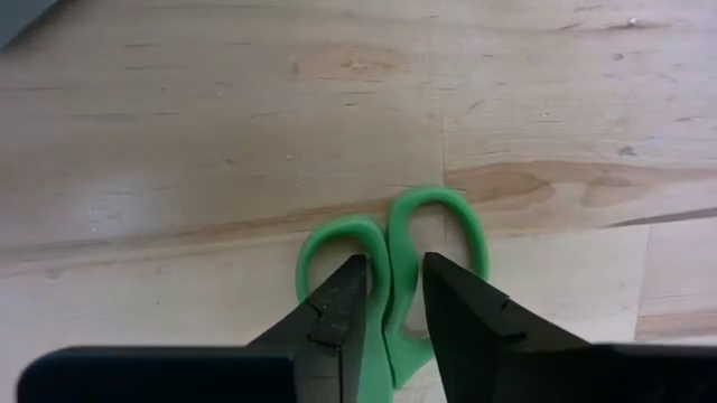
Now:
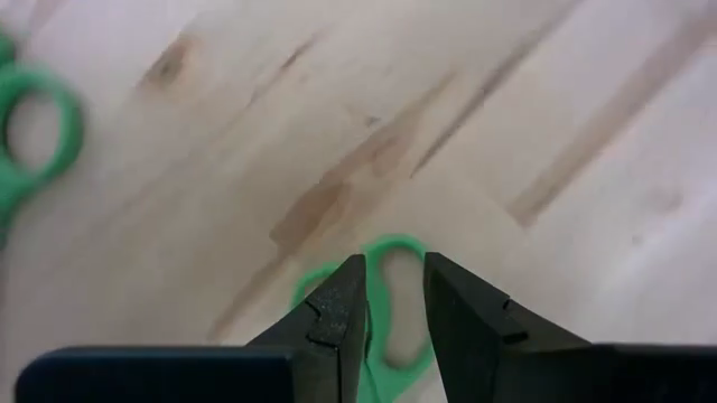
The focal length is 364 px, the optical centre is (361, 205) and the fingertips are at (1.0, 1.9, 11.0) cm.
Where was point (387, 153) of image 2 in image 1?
[610, 189]
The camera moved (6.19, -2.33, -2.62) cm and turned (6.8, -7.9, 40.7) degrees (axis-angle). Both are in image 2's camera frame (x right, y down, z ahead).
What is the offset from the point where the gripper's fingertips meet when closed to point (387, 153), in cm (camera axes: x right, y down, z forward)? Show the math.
In image 1: (610, 189)
Lens distortion: small
With the camera's turn undone = (610, 189) rotated by (-6.8, 7.9, -40.7) degrees = (615, 41)
Disparity in x = 615 − 387 = 228 px
Pixels from centre = 615 − 361 = 254 px
Depth = (focal length × move right − pixels from centre × move ahead) ÷ disparity = (364 × 6.19 − 254 × (-2.62)) ÷ 228 = (2253.16 − (-665.48)) ÷ 228 = 2918.64 ÷ 228 = 12.8 cm
Right of the camera = (x − centre x) × depth ÷ focal length = (387 − 361) × 12.8 ÷ 364 = 0.9 cm
Down from the camera = (y − centre y) × depth ÷ focal length = (153 − 205) × 12.8 ÷ 364 = -1.8 cm
From the fingertips = (right, down, depth) − fingertips = (0.9, -1.8, 12.8) − (1.0, 1.9, 11.0) = (-0.1, -3.7, 1.8) cm
Between the fingers? no
